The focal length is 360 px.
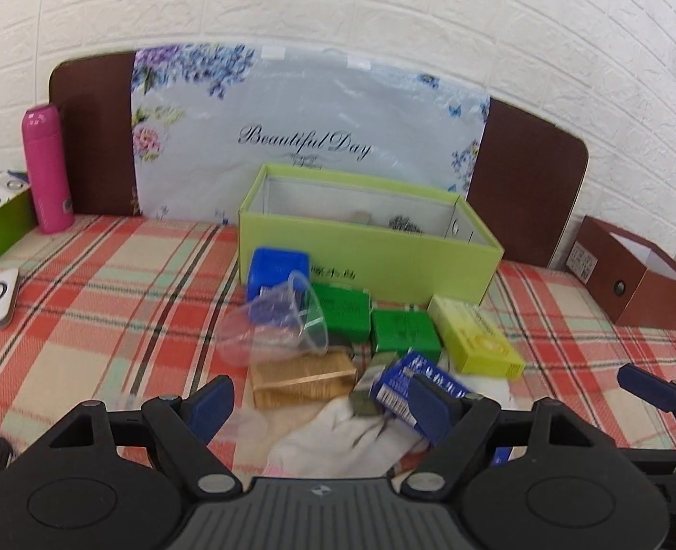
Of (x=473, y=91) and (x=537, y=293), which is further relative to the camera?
(x=537, y=293)

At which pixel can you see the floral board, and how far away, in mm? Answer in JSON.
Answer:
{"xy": [306, 132], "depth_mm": 437}

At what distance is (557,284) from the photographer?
0.505m

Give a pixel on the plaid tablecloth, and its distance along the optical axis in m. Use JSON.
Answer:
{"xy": [86, 304], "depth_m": 0.306}

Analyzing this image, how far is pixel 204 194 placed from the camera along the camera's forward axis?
0.476m

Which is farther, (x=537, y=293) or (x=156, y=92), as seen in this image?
(x=537, y=293)

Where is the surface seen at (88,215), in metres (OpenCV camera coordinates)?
(-0.402, -0.102, 0.466)

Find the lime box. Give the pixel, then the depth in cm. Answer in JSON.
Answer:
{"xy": [368, 252], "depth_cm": 35.3}

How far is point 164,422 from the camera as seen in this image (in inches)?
3.07

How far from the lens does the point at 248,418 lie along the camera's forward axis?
0.823 ft

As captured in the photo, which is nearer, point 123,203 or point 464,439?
point 464,439

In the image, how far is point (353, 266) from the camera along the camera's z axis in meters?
0.364

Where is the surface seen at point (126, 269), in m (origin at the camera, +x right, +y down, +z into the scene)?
(-0.247, -0.009, 0.365)

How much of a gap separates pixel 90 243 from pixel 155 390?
0.273 meters

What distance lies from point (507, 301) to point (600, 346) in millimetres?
166

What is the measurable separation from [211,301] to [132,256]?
0.139 metres

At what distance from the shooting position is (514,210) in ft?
1.680

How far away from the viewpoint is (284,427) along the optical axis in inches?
9.88

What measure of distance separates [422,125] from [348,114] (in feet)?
0.330

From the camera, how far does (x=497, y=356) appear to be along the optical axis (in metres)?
0.288
